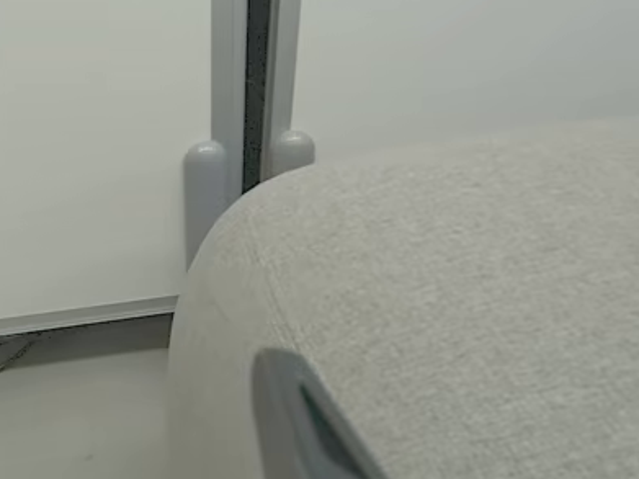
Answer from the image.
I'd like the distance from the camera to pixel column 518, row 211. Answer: 14.9 in.
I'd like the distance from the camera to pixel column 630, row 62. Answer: 33.0 in.
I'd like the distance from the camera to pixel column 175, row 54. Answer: 26.9 in.
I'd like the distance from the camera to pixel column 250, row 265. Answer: 15.4 in.
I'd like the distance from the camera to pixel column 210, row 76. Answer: 27.7 in.
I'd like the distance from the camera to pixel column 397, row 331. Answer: 12.3 in.
